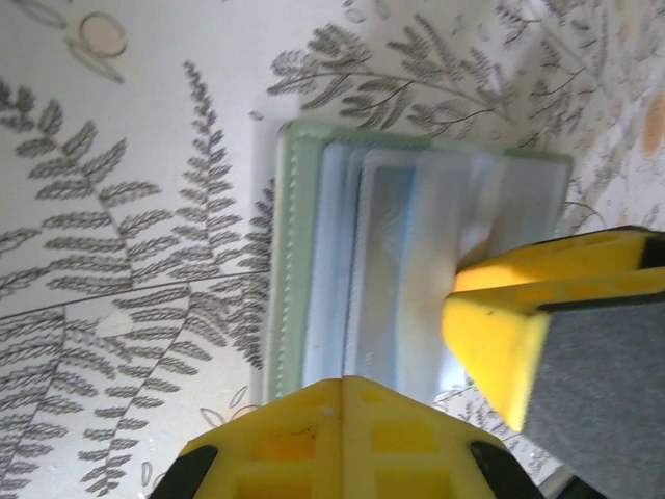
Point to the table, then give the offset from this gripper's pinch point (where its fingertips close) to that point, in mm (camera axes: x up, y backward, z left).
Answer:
(135, 207), offset (43, 9, 44)

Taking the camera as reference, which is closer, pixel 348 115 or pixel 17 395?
pixel 17 395

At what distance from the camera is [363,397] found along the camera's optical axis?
8.1cm

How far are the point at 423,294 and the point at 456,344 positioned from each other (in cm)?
2.2

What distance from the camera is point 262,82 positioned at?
0.313ft

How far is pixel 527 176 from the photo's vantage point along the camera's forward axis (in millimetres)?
174

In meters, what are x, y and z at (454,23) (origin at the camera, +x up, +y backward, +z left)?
(0.073, -0.129, -0.038)

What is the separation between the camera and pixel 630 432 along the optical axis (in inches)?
3.69

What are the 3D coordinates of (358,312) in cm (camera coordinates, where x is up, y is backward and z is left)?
(-2.0, -12.8, -0.7)

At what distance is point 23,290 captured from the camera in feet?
0.251

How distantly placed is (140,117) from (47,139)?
0.017 m

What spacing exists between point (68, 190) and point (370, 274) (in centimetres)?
8.2

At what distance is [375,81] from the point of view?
116 mm

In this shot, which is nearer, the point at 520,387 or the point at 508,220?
the point at 520,387

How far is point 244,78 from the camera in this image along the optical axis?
0.304 feet

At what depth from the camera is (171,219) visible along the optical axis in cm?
9.0

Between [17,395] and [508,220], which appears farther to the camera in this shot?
[508,220]

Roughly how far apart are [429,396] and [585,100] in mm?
161
